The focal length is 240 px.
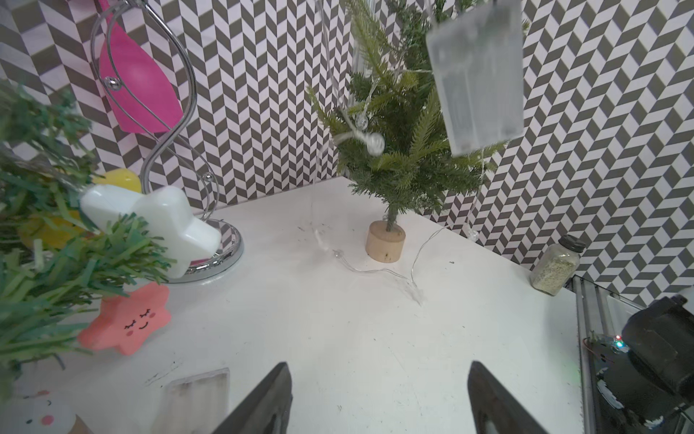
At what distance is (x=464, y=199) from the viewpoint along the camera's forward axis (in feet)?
2.24

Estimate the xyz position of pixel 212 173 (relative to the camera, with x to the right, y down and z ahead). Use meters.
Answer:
(-0.309, -0.097, 0.528)

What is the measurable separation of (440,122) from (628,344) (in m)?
0.33

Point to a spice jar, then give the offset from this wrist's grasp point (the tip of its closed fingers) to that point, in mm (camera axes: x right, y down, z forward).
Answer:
(557,268), offset (397, 36, 378)

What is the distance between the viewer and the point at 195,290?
1.161 feet

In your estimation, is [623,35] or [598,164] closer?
[623,35]

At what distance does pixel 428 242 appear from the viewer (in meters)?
0.57

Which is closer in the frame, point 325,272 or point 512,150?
point 325,272

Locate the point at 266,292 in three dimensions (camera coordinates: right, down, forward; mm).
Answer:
(-135, 104, 374)

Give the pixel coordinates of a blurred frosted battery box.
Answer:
[479,75]

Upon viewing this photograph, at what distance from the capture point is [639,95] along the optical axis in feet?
1.43

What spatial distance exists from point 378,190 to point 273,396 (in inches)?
13.34

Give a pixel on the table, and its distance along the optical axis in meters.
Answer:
(338, 330), 0.346 meters

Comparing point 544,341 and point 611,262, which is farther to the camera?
point 611,262

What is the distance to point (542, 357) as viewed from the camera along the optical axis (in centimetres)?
36.9

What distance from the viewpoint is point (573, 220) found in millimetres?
554

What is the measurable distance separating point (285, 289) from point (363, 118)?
0.27 metres

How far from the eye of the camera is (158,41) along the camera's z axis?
1.273ft

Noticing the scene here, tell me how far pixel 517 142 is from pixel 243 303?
2.132 feet

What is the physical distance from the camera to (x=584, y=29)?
0.45 m
